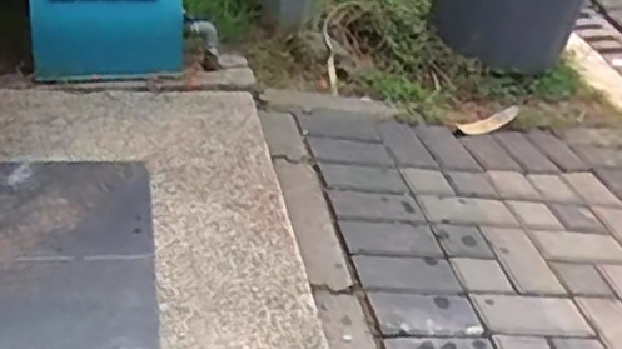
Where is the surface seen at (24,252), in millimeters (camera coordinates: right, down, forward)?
(-487, 131, 1288)

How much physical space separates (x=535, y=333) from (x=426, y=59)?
108.1 centimetres

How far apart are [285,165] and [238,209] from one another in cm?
19.7

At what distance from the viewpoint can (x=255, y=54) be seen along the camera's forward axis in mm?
2093

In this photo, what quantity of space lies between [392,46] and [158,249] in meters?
1.14

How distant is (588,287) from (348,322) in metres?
0.51

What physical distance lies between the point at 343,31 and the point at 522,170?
0.69m

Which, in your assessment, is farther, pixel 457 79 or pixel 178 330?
pixel 457 79

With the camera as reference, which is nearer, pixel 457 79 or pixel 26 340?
pixel 26 340

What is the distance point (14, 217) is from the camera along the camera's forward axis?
4.493ft

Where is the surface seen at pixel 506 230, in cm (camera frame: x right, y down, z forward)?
(38.0, 11.3, 159.8)

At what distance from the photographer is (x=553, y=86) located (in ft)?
7.41

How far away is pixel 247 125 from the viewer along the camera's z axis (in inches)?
68.91

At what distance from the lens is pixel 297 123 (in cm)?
180.7

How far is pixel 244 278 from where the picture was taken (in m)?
1.31

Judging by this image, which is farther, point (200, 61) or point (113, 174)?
point (200, 61)

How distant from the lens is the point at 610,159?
6.608ft

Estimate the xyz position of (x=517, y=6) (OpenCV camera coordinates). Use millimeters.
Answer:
(553, -452, 2254)

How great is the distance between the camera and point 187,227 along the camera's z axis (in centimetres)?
141.6

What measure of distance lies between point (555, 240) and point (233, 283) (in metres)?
0.69

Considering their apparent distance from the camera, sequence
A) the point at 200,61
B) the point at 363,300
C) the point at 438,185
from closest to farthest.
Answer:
the point at 363,300
the point at 438,185
the point at 200,61

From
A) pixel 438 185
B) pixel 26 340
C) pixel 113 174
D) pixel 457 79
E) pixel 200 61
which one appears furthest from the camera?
pixel 457 79

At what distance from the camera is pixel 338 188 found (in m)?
1.59
